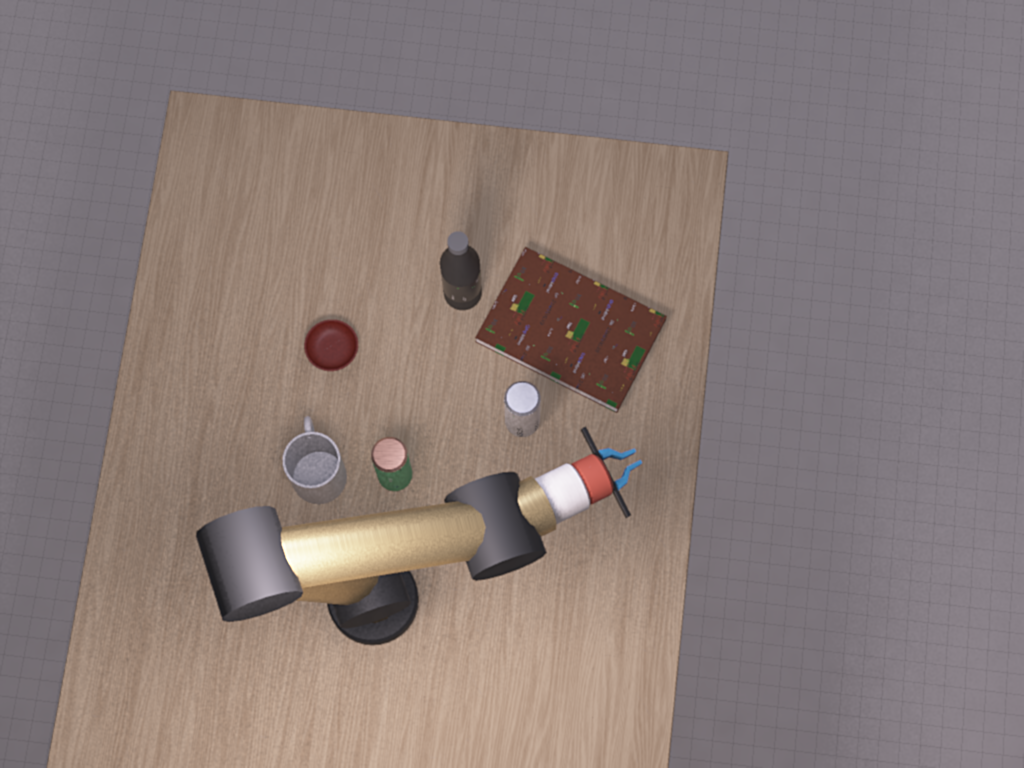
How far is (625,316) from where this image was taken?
2957 mm

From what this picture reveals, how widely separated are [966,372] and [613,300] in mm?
1013

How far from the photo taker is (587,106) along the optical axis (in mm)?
3833

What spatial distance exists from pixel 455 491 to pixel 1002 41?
6.307ft

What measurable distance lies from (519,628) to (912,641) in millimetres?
1006

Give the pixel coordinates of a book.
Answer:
(570, 329)

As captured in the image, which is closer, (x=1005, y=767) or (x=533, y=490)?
(x=533, y=490)

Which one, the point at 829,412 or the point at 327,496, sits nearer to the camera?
the point at 327,496

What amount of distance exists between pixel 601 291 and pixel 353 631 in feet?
2.105

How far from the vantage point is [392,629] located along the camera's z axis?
281.6 centimetres

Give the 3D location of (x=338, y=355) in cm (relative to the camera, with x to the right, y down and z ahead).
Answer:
(-26.6, -4.4, 296.2)

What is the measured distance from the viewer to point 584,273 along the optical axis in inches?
118.09

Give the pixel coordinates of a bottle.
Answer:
(460,273)

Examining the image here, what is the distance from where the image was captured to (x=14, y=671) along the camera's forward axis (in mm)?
3537

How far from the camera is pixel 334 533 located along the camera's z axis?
7.792 ft

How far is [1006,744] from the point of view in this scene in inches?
137.38

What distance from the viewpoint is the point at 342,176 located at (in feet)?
9.993

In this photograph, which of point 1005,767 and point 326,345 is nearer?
point 326,345

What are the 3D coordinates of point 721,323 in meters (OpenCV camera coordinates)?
(0.402, -0.116, 3.709)
